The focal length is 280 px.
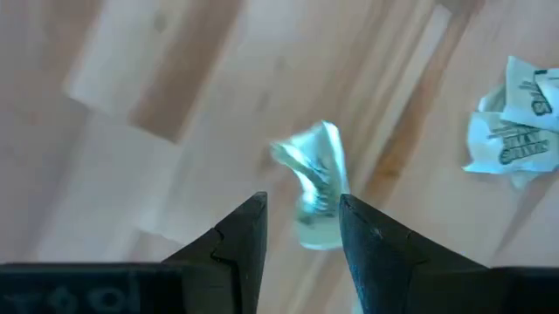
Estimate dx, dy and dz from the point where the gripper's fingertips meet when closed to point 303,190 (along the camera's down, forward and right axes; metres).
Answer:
(-0.005, 0.022, 0.000)

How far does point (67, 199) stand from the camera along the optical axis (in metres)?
0.110

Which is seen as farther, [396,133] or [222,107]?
[396,133]

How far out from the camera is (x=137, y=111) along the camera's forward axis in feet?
0.364

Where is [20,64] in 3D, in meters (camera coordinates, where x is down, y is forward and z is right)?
(-0.034, 0.100, -0.093)

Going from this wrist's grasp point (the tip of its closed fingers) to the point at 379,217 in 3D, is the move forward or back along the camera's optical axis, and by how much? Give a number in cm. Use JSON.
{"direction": "back", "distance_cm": 2.5}

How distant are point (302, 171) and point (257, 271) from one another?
0.170 feet

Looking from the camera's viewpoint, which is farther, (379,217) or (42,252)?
(42,252)

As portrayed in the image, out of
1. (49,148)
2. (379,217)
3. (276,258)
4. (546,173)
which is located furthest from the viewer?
(546,173)

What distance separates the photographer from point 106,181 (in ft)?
0.370

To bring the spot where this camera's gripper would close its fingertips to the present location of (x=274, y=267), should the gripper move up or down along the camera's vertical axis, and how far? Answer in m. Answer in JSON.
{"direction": "down", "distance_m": 0.033}

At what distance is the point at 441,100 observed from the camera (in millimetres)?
143

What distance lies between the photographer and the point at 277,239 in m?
0.135

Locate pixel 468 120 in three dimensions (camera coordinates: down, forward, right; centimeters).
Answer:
(-2.1, 14.9, 10.0)

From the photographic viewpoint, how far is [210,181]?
123 millimetres

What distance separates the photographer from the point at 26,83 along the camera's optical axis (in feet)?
0.331

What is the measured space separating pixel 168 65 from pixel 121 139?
0.113ft

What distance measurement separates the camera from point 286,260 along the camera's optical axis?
137mm

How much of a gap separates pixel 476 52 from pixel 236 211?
5.74 inches

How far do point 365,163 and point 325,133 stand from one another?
0.100 ft

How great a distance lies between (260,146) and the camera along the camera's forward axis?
125 millimetres

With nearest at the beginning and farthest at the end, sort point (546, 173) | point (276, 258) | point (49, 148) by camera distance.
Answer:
point (49, 148), point (276, 258), point (546, 173)

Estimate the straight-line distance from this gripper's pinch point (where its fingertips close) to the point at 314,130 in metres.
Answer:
0.036

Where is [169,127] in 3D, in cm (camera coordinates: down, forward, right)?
(-1.3, 11.5, -4.5)

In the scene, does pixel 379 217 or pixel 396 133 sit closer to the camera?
pixel 379 217

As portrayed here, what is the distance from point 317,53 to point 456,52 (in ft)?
0.244

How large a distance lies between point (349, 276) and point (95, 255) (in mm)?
119
